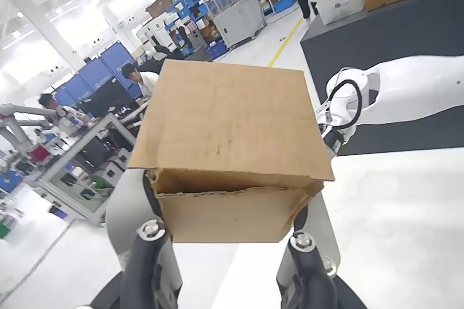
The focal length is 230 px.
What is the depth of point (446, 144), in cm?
108.4
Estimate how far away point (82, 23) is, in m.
5.998
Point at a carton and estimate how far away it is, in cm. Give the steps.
Location: (230, 154)
Endpoints: (132, 152), (329, 152)
Size in the image = 329 - 132 = 197 px
Physical size ≈ 8.5 cm
Distance from the camera = focal length · physical size / size in the image = 230 · 8.5 / 197 = 9.9 cm
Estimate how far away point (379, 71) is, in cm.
42.4
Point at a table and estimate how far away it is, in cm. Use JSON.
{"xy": [407, 217], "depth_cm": 53.0}
